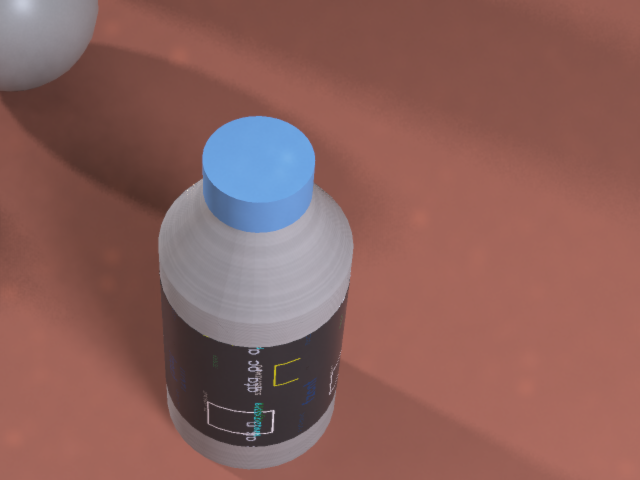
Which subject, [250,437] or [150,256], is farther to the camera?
[150,256]

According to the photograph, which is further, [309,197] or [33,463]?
[33,463]

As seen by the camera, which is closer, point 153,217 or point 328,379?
point 328,379

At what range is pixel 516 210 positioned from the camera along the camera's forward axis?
1.760ft

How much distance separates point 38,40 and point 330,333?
0.171 m

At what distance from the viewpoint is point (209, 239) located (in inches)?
15.51

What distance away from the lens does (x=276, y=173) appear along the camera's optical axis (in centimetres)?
38.2

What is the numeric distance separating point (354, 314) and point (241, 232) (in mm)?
124

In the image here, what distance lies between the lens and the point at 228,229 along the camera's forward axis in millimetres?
390

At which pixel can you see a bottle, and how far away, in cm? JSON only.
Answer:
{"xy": [254, 298], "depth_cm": 39.6}

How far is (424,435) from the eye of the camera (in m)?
0.478

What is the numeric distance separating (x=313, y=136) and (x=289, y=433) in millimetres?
141

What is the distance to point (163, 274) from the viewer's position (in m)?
0.410

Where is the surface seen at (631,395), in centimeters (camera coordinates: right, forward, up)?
(10.6, 49.1, -5.3)

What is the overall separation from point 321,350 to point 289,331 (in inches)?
0.91

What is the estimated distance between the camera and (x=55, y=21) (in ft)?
1.697

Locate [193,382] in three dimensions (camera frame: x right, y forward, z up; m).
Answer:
(-0.038, 0.435, -0.043)

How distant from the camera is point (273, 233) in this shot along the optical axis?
389 millimetres
